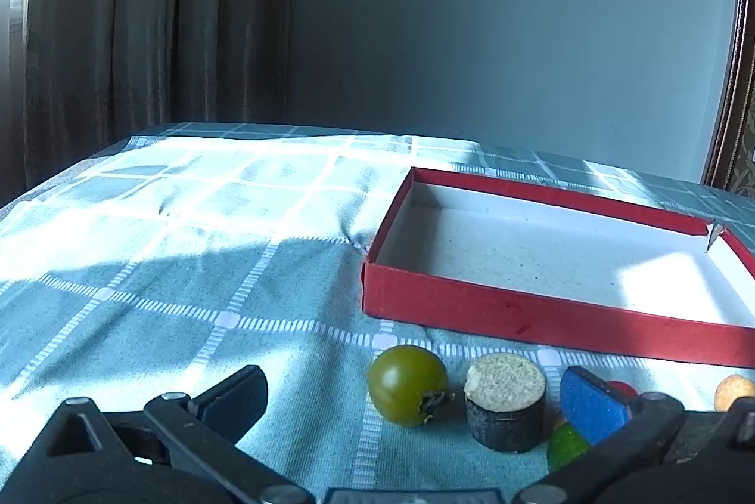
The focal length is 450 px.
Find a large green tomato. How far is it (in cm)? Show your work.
Position in the image: (408, 385)
Edge pixels: (376, 409), (438, 358)
Span in pixels = √((438 − 376)² + (409 − 358)²) = 80 px
Actual span ≈ 3.3 cm
Distance from the camera = focal length × actual span ÷ span in pixels = 450 × 3.3 ÷ 80 = 18.6 cm
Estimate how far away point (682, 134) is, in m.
0.991
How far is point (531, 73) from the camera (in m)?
1.061
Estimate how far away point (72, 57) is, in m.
0.597
